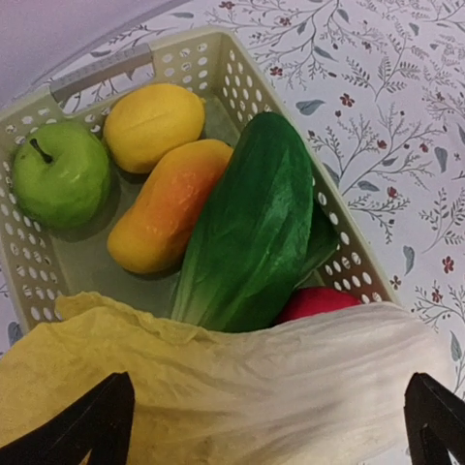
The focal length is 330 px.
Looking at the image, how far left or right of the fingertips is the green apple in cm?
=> 13.9 centimetres left
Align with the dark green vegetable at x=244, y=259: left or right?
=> left
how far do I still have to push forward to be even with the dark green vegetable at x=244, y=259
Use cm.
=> 9.1 centimetres
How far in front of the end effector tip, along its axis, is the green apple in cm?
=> 12.6 centimetres
